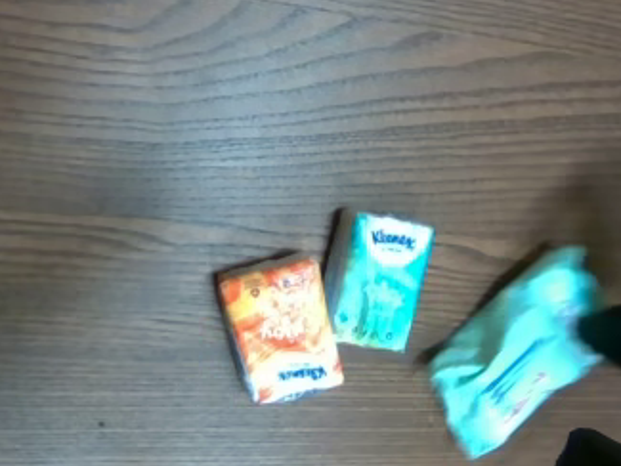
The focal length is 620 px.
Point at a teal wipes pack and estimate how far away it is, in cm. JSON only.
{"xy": [516, 356], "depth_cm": 37.9}
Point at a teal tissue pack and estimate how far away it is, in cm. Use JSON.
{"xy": [381, 243], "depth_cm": 33.8}
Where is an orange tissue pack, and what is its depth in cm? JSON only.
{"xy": [274, 308], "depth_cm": 32.7}
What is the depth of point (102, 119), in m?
0.318
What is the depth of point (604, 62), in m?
0.392
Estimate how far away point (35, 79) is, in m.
0.308
